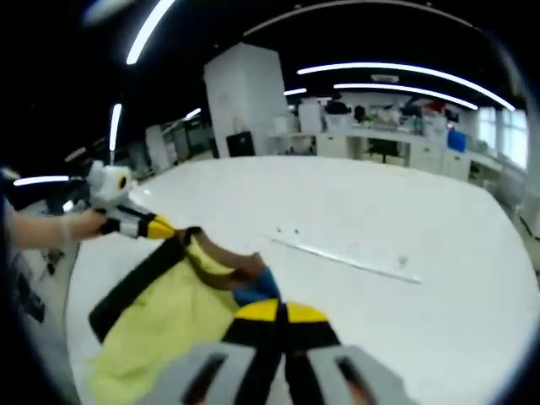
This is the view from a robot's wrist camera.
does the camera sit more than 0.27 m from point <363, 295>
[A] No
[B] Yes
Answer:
A
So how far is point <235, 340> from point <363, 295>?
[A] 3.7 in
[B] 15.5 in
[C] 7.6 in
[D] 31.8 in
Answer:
C
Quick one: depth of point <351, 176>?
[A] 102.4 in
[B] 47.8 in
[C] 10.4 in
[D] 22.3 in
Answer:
D
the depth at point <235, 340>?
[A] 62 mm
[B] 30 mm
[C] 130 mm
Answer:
A
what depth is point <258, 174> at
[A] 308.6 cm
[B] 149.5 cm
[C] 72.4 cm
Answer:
C
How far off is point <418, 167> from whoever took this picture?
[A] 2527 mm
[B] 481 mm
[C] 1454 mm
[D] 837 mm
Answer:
C
